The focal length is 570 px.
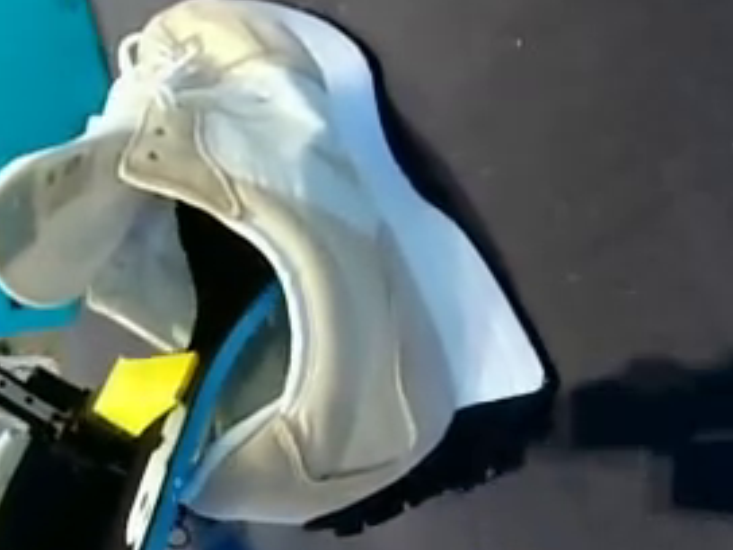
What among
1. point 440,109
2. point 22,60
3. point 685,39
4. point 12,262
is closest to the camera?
point 685,39

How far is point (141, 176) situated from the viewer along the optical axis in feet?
0.532

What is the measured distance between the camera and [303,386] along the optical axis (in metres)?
0.151

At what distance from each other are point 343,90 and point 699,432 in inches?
7.08

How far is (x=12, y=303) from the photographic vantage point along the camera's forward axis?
58.9 cm

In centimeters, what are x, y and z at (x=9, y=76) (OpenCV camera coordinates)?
(-32.3, -20.5, 43.8)

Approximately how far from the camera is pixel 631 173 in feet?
0.536

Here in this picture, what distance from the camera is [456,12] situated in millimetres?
205

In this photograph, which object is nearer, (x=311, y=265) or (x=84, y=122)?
(x=311, y=265)

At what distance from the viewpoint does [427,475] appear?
239mm

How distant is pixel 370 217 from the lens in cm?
19.4

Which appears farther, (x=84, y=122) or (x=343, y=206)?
(x=84, y=122)

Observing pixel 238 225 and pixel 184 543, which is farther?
pixel 184 543

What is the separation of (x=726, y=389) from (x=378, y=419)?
0.355 ft

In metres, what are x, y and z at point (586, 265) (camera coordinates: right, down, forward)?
(0.073, -0.005, 0.179)

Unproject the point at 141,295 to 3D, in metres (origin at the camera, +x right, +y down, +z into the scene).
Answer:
(-0.089, 0.006, 0.213)

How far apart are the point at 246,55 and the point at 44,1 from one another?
48.0 centimetres

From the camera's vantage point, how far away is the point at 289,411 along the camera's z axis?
0.149 metres

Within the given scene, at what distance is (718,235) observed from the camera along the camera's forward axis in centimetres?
14.4

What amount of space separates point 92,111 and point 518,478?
0.473 metres

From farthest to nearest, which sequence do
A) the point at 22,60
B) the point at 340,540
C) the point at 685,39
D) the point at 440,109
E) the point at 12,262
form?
the point at 22,60 > the point at 340,540 > the point at 440,109 > the point at 12,262 > the point at 685,39

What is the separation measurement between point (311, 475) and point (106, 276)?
120mm

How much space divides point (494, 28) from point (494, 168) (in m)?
0.053
